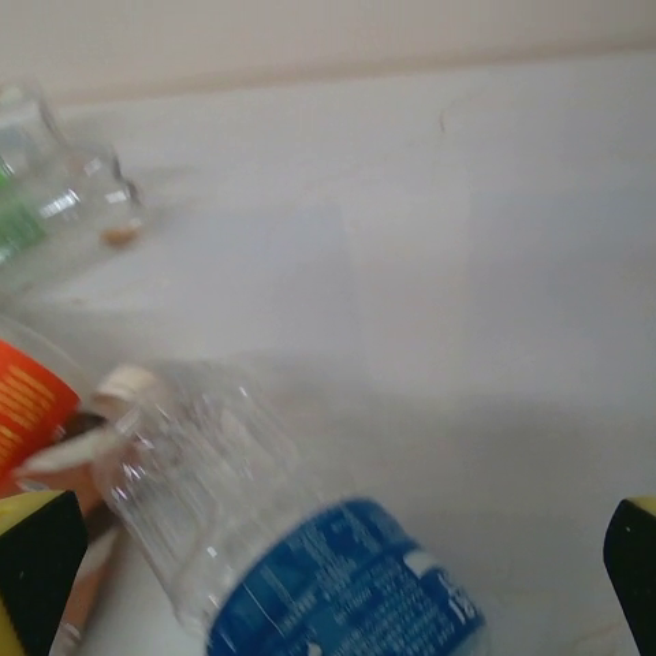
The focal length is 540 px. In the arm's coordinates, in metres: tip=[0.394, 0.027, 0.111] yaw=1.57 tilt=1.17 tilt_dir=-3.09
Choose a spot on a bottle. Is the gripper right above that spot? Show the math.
Bottle: pixel (274, 561)
Where the gripper would land: (366, 589)
Gap right in the image ~ -0.023 m
Gap up in the image ~ 0.007 m
Image right, in the arm's axes = (cos(yaw), sin(yaw)) = (cos(1.57), sin(1.57)) = (0.001, 1.000)
Image up, in the arm's axes = (-sin(yaw), cos(yaw)) = (-1.000, 0.001)
Move = gap right * image right + gap up * image up = -0.023 * (0.001, 1.000) + 0.007 * (-1.000, 0.001) = (-0.007, -0.023) m
Target = tip + move = (0.394, 0.027) + (-0.007, -0.023) = (0.387, 0.004) m
Length of the move = sqrt((-0.007)**2 + (-0.023)**2) = 0.024 m
Lined up (within 0.02 m)? 0.024 >= 0.02, so no
